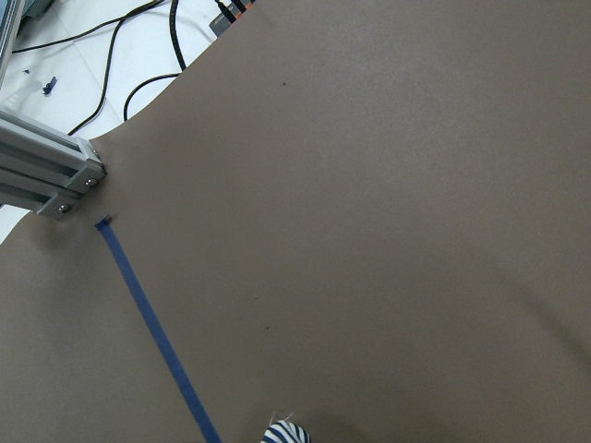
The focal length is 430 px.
Tell me the distance from the viewpoint to pixel (174, 364). A rough figure will do. Answer in a sentence. The distance from the camera to pixel (174, 364) comes out to 12 inches.
dist pixel (399, 426) to pixel (438, 181)? A rough figure will do. Answer in a sentence. Pixel (399, 426) and pixel (438, 181) are 6 inches apart.
Where along the depth axis is pixel (171, 301), counting from the camera? A rough figure will do. Answer in a sentence. The distance from the camera to pixel (171, 301) is 12 inches.
What distance separates pixel (399, 426) from the camera? A rough figure will do. Answer in a sentence. The photo places pixel (399, 426) at a depth of 10 inches.
how far is it pixel (174, 364) to pixel (328, 345)
A rough figure will do. Answer in a sentence. The straight-line distance between pixel (174, 364) and pixel (328, 345) is 5 inches.
